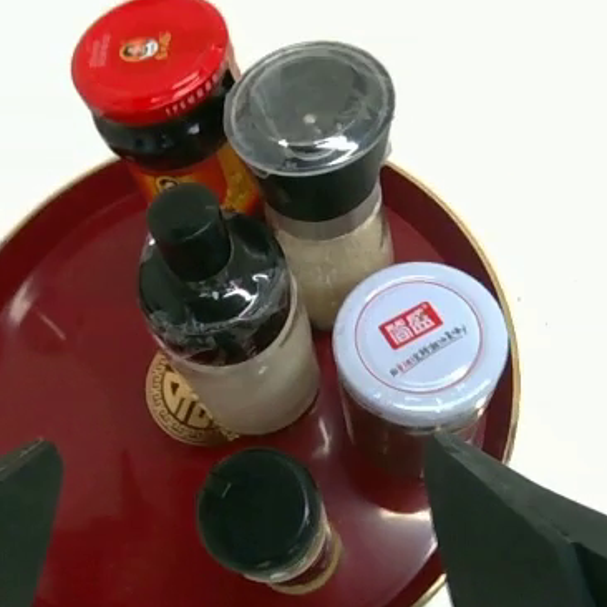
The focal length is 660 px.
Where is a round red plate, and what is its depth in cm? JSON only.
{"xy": [50, 357], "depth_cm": 37.0}
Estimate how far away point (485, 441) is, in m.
0.300
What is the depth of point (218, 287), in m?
0.229
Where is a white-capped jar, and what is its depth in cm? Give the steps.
Position in the image: (418, 335)
Endpoints: (336, 328), (488, 401)
Span in the image = sqrt((488 - 336)**2 + (401 - 328)**2) = 169 px
Physical span ~ 5.9 cm
Distance from the camera = focal length * physical span / span in the image = 660 * 5.9 / 169 = 23.0 cm
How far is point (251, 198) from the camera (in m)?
0.323
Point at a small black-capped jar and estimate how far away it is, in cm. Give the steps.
Position in the image: (261, 511)
Endpoints: (206, 548), (320, 502)
Span in the image = sqrt((320 - 206)**2 + (548 - 502)**2) = 123 px
Physical span ~ 3.9 cm
Distance from the camera = focal length * physical span / span in the image = 660 * 3.9 / 123 = 20.9 cm
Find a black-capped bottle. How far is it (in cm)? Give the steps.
Position in the image: (223, 310)
Endpoints: (155, 337), (294, 280)
Span in the image = sqrt((294 - 155)**2 + (337 - 280)**2) = 150 px
Physical span ~ 5.6 cm
Distance from the camera = focal length * physical span / span in the image = 660 * 5.6 / 150 = 24.6 cm
